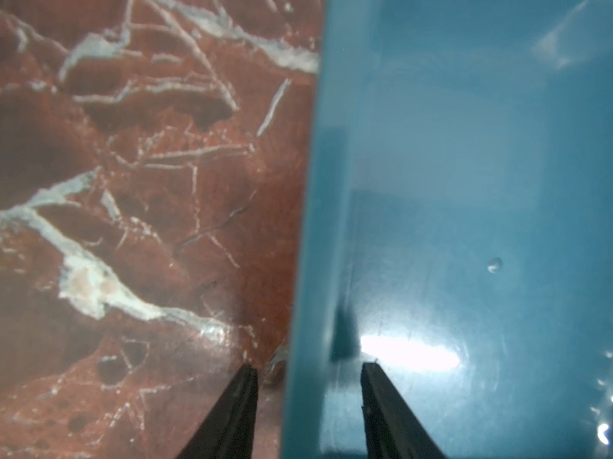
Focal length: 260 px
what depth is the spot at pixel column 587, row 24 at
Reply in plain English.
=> The photo places the spot at pixel column 587, row 24 at a depth of 9.4 centimeters.
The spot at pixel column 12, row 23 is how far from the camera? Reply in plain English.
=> From the look of it, the spot at pixel column 12, row 23 is 8.8 centimeters from the camera.
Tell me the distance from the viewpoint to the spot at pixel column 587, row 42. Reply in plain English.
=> Along the camera's viewing axis, the spot at pixel column 587, row 42 is 9.5 centimeters out.
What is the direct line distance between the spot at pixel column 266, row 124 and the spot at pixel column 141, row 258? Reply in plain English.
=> Between the spot at pixel column 266, row 124 and the spot at pixel column 141, row 258, the distance is 6.8 centimeters.
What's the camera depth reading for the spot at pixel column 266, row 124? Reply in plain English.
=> The distance between the camera and the spot at pixel column 266, row 124 comes out to 9.6 centimeters.
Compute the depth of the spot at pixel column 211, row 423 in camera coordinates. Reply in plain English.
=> The distance between the camera and the spot at pixel column 211, row 423 comes out to 6.6 centimeters.
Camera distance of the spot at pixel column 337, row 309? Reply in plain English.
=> The spot at pixel column 337, row 309 appears at a camera distance of 10.4 centimeters.
